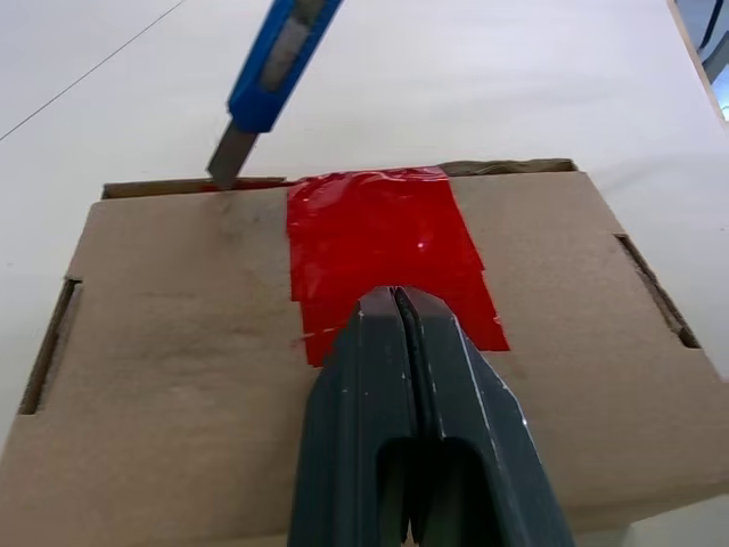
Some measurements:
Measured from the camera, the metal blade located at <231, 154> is 13.0 cm away.
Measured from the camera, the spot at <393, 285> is 10.7 cm away.
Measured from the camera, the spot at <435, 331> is 7.3 cm away.
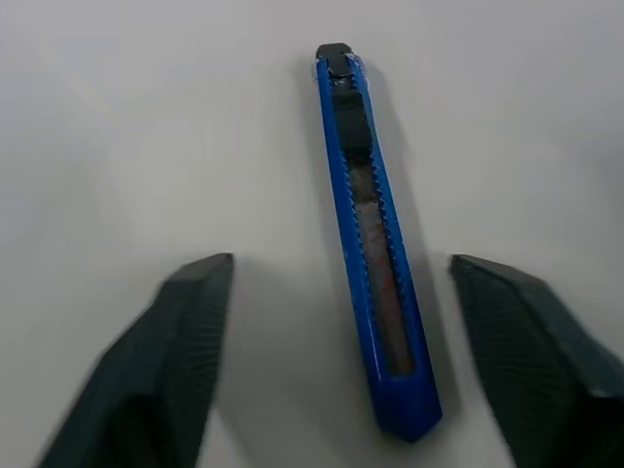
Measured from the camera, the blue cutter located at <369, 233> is 10.5 cm away.
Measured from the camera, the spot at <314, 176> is 12.1 cm away.
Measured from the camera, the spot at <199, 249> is 11.2 cm away.
